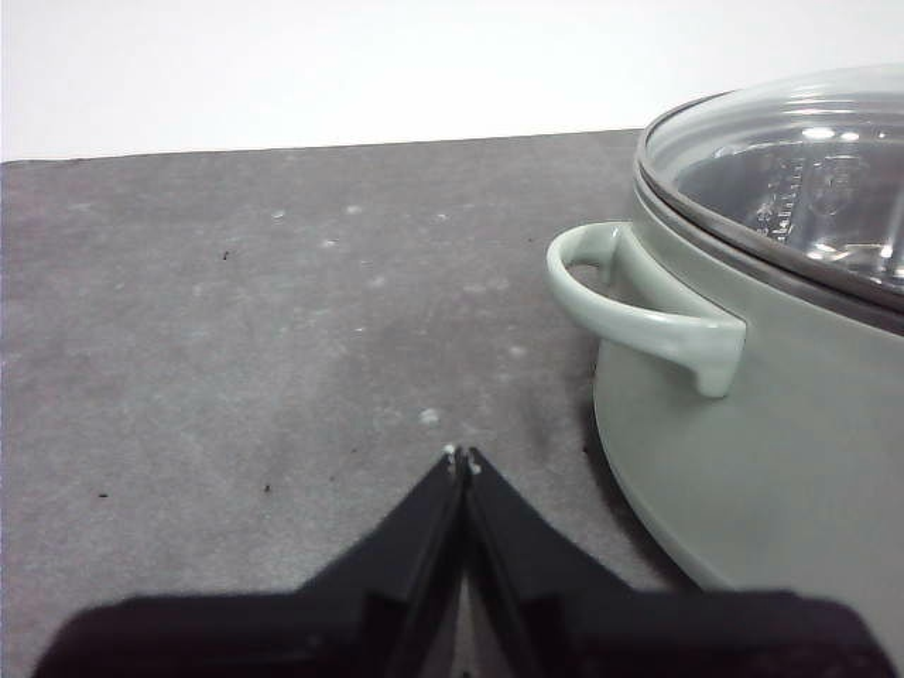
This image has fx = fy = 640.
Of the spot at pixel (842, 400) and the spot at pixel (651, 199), the spot at pixel (651, 199) is higher.
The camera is 21.8 centimetres above the tabletop.
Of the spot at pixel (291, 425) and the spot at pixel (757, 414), the spot at pixel (291, 425) is lower.
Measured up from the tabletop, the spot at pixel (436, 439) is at 0.0 centimetres.
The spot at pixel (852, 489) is 9.4 centimetres above the tabletop.
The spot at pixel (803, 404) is 11.1 centimetres above the tabletop.
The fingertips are 12.2 centimetres off the tabletop.
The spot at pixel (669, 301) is 11.9 centimetres above the tabletop.
